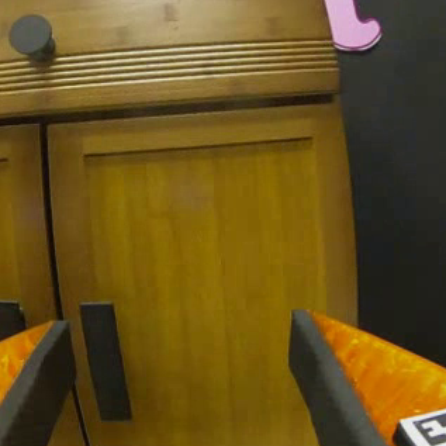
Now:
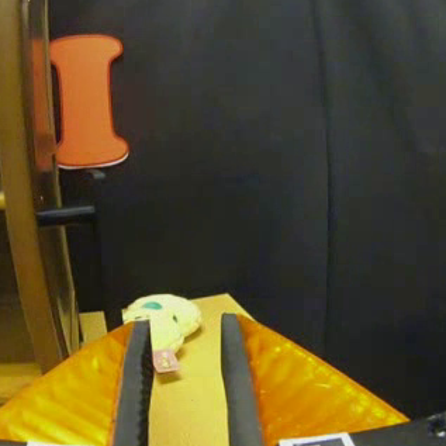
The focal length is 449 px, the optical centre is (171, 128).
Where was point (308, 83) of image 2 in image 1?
out of view
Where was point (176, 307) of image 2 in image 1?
hidden
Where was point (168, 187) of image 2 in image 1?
[370, 263]
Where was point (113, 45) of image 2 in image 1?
hidden
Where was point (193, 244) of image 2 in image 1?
[389, 316]
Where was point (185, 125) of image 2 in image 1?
[386, 201]
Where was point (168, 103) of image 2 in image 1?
[370, 179]
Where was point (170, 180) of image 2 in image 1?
[373, 256]
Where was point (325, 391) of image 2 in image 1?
on the gripper
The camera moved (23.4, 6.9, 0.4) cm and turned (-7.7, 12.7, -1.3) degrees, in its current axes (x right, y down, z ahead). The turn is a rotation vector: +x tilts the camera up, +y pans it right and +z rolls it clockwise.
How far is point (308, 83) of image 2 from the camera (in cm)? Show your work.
Same point in image 1: out of view, so can't triangulate
Estimated depth ≈ 104.1 cm
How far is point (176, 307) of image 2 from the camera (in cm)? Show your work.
Same point in image 1: hidden, so can't triangulate
Estimated depth ≈ 77.7 cm
